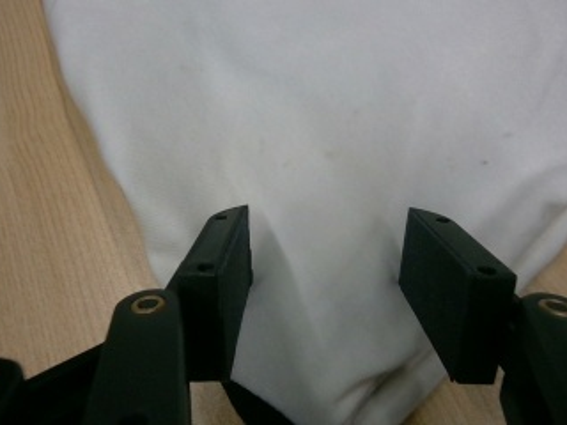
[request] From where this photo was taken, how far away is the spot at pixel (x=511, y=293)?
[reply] ~63 mm
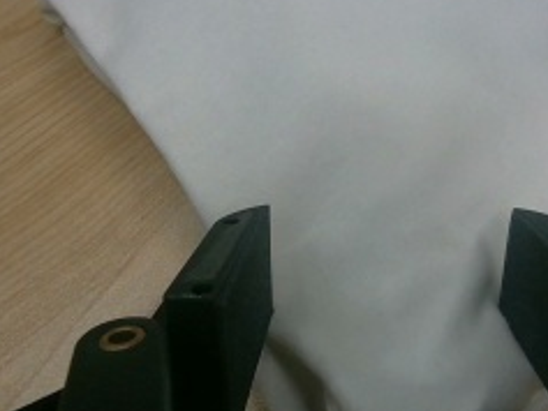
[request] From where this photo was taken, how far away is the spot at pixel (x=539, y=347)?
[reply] ~74 mm
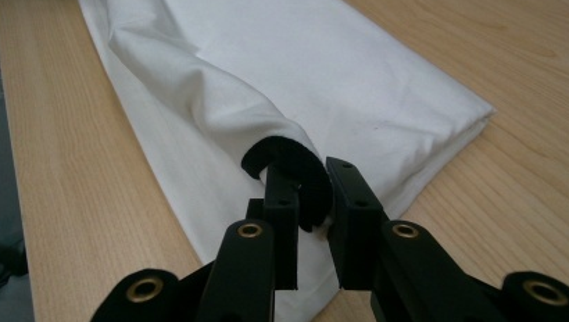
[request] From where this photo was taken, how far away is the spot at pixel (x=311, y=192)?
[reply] ~88 mm
